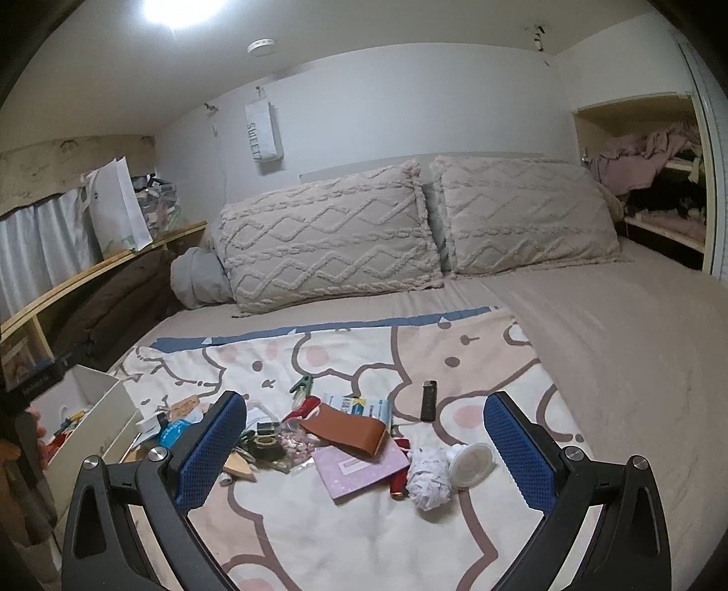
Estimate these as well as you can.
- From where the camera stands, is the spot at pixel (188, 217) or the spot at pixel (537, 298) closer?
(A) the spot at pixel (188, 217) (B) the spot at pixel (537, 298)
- B
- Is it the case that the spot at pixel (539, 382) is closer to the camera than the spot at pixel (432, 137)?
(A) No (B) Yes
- B
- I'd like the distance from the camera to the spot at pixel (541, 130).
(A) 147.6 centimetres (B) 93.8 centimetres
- B
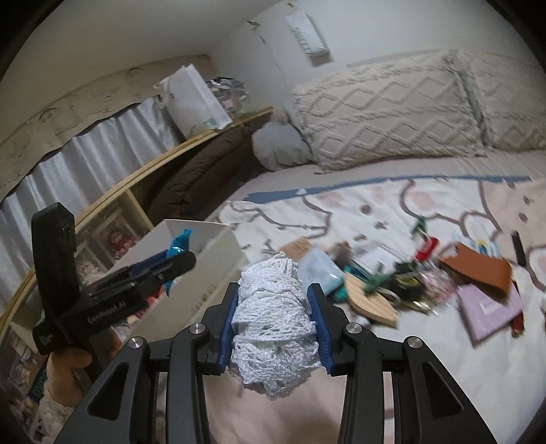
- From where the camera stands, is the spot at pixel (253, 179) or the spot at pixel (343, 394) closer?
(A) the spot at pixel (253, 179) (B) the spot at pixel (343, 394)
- B
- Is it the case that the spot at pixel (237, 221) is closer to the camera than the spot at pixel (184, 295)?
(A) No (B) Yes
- A
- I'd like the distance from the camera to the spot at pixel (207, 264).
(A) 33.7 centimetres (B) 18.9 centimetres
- A
